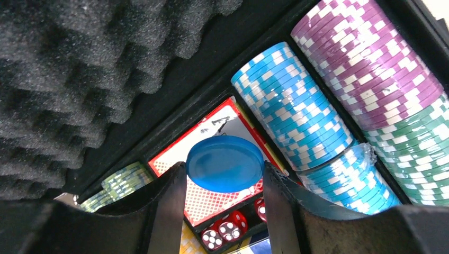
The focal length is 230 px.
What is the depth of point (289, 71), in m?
0.121
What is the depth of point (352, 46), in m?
0.105
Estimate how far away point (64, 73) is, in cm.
9.2
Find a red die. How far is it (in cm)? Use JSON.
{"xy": [233, 228], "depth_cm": 17.5}
